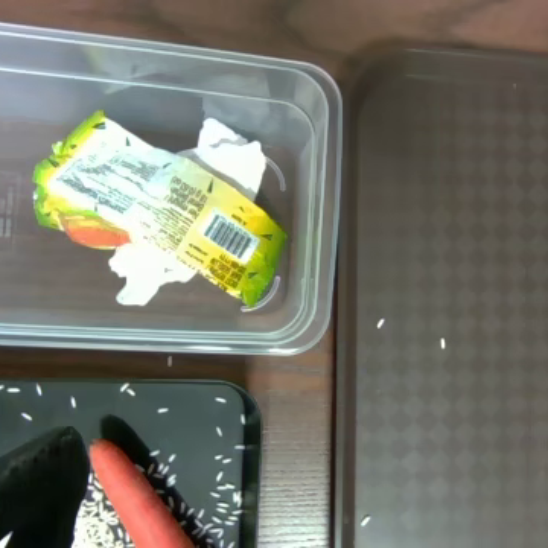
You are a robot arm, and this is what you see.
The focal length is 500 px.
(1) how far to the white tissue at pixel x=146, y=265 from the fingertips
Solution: 22.2 centimeters
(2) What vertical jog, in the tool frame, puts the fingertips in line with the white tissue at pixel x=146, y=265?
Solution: 5.0 centimeters down
